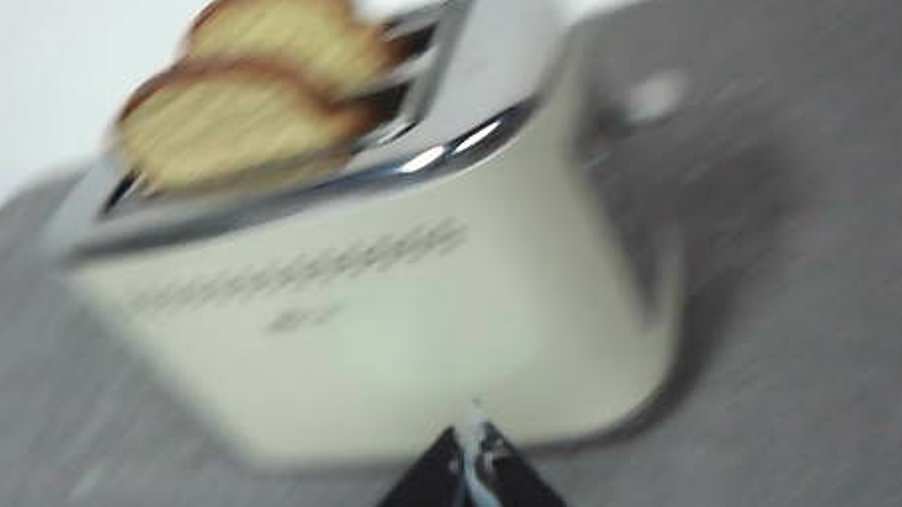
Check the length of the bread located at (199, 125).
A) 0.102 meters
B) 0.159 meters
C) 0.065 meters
A) 0.102 meters
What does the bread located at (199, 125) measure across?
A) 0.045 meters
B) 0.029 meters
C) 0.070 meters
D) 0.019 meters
A) 0.045 meters
